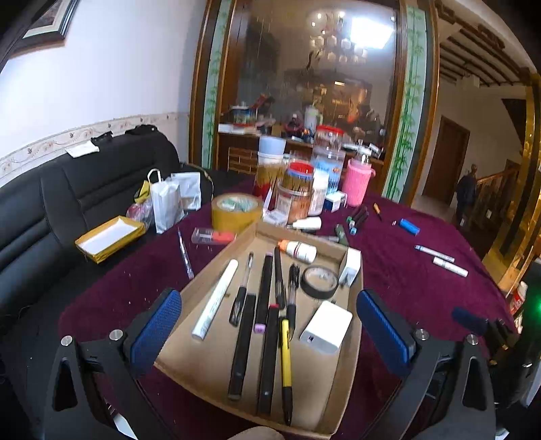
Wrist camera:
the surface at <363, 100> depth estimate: 115.4cm
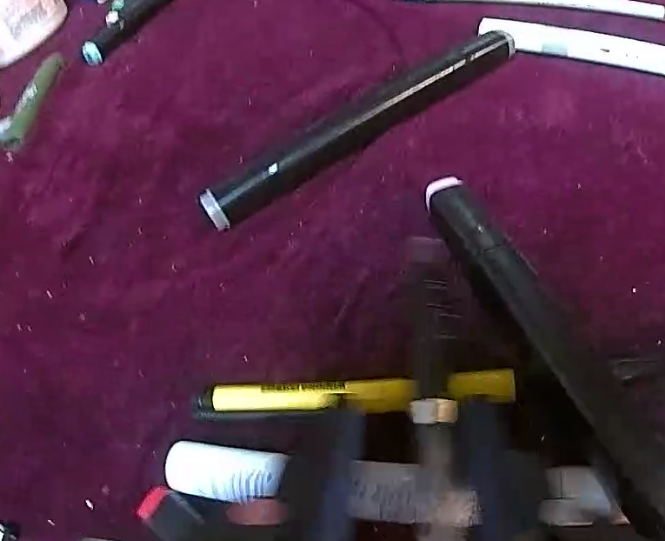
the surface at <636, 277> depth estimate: 14.7cm
